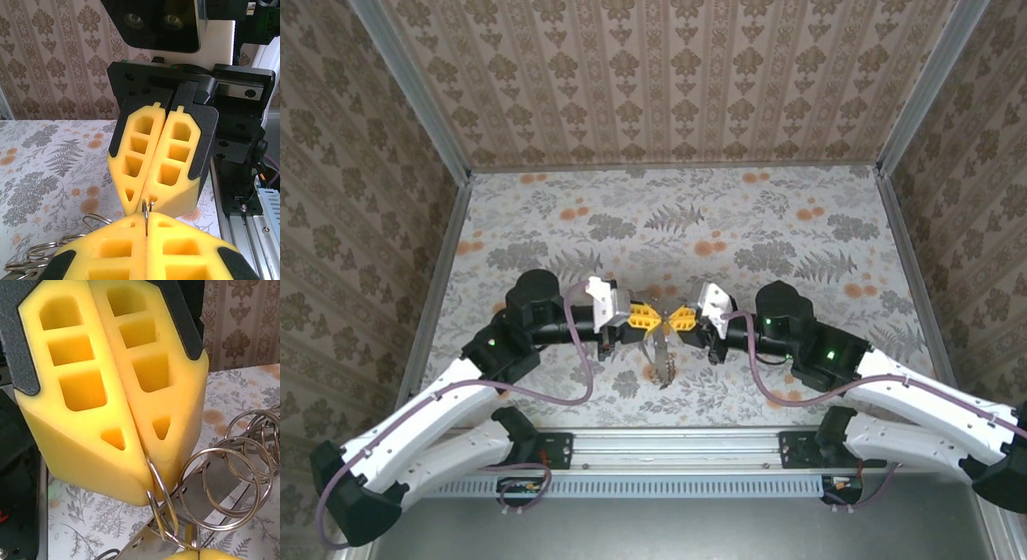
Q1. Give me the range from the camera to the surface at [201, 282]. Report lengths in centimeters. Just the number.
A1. 14.2

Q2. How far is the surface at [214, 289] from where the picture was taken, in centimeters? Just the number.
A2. 67.8

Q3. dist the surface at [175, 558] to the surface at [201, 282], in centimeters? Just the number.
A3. 11.1

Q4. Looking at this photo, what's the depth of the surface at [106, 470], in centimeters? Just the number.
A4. 8.6

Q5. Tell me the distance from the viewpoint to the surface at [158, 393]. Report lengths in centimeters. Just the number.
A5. 8.9

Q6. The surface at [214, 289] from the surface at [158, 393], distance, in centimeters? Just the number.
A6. 65.7

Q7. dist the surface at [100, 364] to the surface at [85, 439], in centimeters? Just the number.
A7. 2.0

